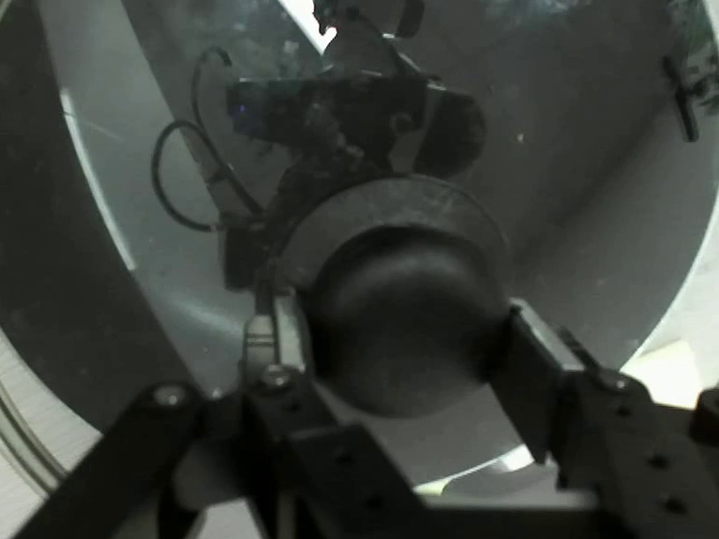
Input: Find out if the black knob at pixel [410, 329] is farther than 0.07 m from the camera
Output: Yes.
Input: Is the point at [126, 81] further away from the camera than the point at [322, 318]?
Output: Yes.
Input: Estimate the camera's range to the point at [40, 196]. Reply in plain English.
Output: I'd estimate 0.196 m.
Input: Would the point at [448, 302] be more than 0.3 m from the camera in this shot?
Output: No.
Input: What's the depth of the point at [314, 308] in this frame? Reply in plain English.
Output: It's about 0.158 m away.
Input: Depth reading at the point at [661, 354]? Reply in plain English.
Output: Its depth is about 0.401 m.
